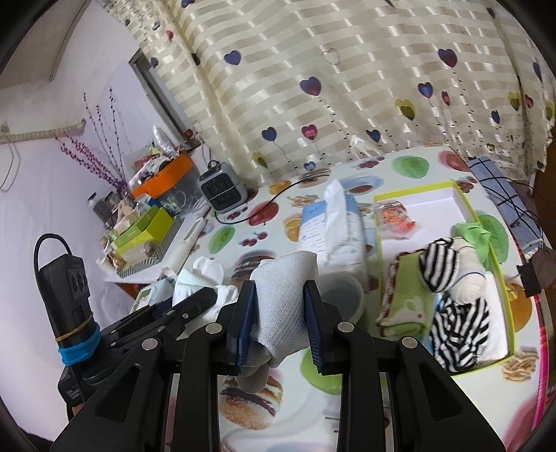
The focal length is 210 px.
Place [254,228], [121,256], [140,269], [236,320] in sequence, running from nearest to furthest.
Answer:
[236,320], [254,228], [140,269], [121,256]

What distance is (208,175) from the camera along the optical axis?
55.8 cm

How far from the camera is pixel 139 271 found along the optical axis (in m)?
0.664

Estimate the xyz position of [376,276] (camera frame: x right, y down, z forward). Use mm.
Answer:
(132, 57, 258)

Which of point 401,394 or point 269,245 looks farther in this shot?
point 269,245

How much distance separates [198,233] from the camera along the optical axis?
60.2cm

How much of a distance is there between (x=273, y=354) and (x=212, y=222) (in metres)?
0.579

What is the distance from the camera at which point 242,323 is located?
83 mm

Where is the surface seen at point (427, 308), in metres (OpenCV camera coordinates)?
(0.128, 0.064, 0.141)

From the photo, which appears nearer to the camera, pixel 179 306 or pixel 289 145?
pixel 179 306

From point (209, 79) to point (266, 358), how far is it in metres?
0.708

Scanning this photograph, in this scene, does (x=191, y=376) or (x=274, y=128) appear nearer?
(x=191, y=376)

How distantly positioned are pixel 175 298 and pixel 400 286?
0.219m

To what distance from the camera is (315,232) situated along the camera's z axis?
27.1cm

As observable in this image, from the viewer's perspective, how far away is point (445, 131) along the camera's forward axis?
42.3 centimetres

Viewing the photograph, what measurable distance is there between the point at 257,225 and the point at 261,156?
0.293 meters

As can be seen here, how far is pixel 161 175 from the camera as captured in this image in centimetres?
68.3

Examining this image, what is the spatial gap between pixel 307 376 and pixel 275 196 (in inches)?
17.59

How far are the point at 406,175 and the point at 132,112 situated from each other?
105.3 centimetres

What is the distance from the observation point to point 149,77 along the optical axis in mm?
591

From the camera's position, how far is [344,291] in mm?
203

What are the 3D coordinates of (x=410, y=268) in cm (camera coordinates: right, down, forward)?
(14.1, 3.7, 19.2)

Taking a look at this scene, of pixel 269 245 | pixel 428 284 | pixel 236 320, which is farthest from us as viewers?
pixel 269 245
